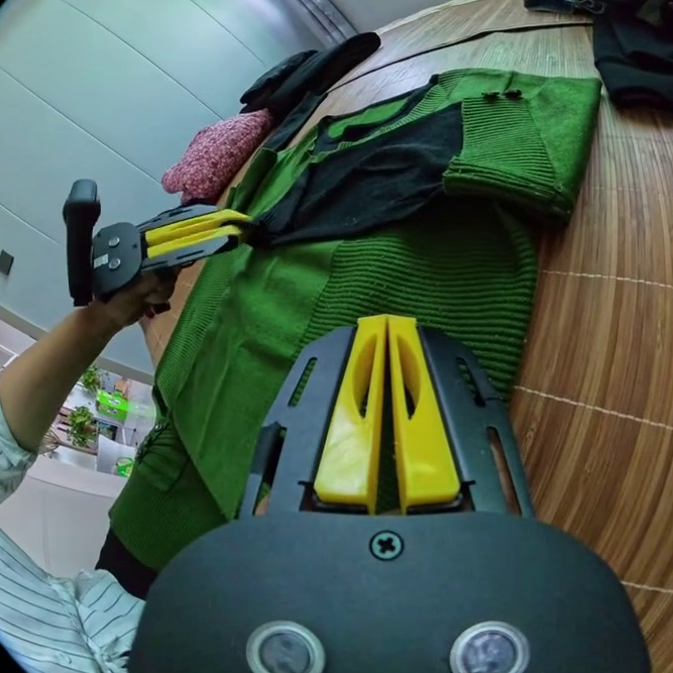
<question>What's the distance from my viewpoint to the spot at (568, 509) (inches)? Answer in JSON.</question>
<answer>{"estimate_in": 3.3}</answer>
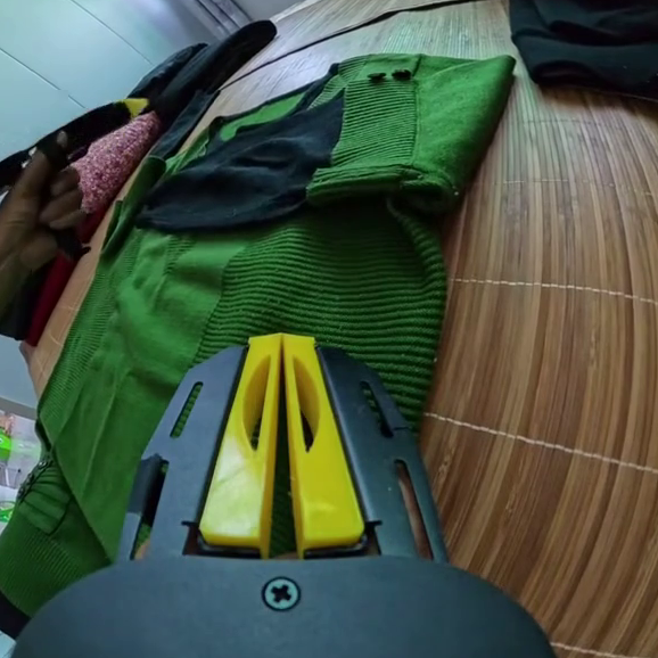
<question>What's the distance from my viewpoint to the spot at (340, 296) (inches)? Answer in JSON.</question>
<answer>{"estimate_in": 7.0}</answer>
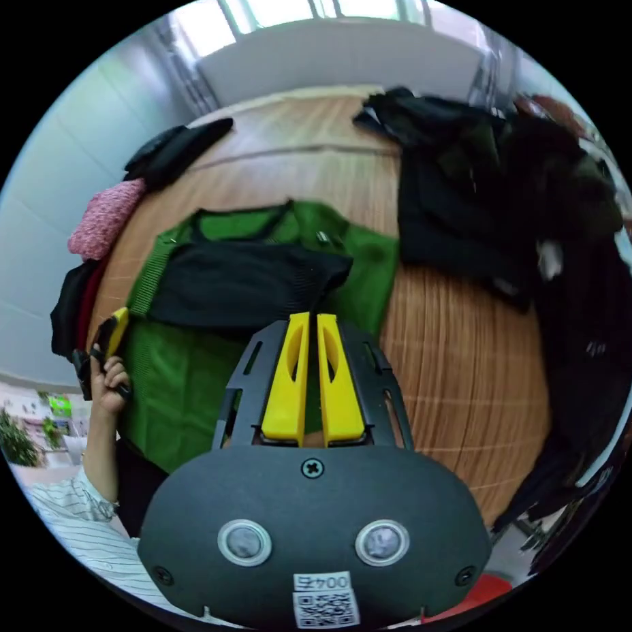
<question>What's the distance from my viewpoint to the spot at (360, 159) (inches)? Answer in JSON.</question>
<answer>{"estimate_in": 14.1}</answer>
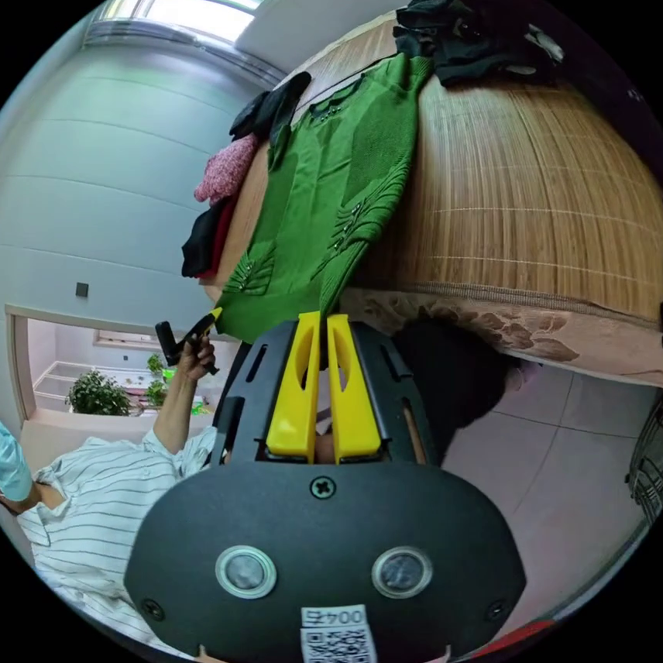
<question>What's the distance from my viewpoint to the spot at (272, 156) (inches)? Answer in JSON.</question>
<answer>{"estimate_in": 24.0}</answer>
